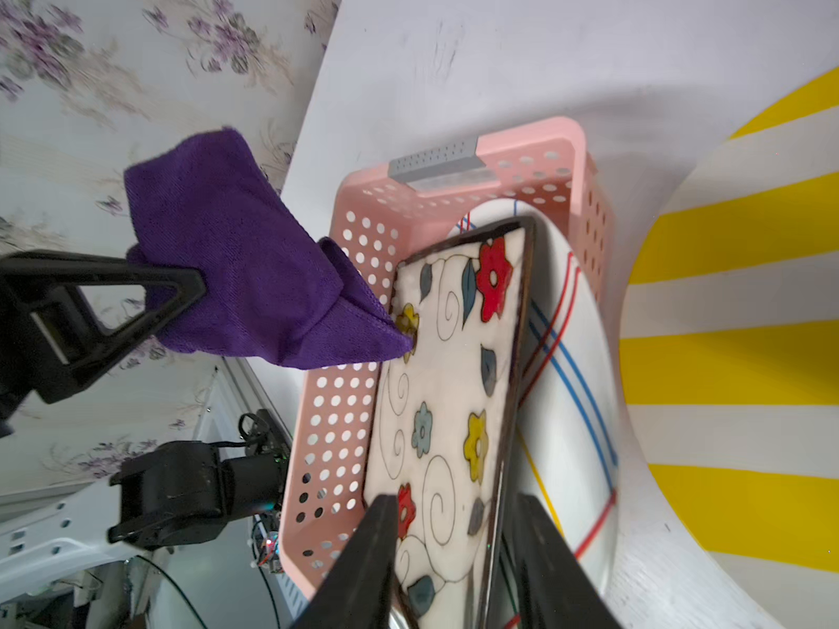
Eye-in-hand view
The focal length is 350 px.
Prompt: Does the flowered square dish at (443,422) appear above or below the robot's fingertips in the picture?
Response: above

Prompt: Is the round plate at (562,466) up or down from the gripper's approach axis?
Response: down

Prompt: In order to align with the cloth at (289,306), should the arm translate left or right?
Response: left

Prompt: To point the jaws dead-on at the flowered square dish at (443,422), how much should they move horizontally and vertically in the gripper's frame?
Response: left: 0.5cm; down: 6.7cm

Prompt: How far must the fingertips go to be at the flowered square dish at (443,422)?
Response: roughly 12.5cm

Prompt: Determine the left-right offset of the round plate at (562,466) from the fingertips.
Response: right: 4.6cm

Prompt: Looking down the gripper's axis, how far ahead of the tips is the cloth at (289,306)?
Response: roughly 15.3cm

